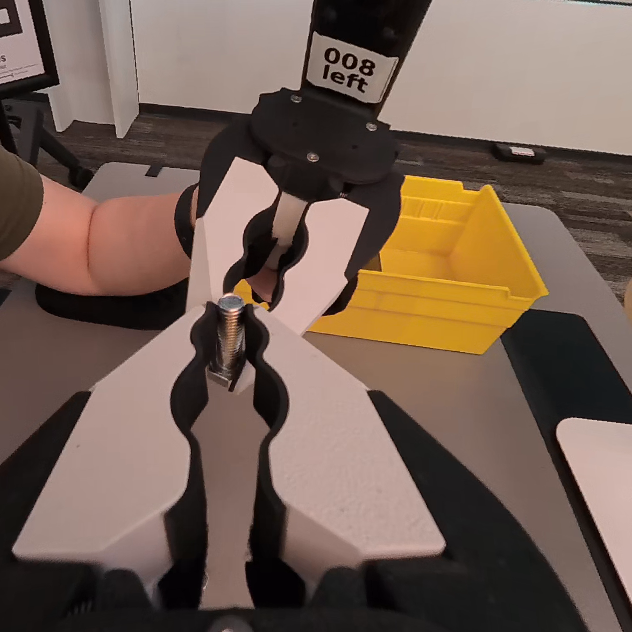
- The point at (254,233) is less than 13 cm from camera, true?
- no
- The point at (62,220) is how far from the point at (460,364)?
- 438 mm
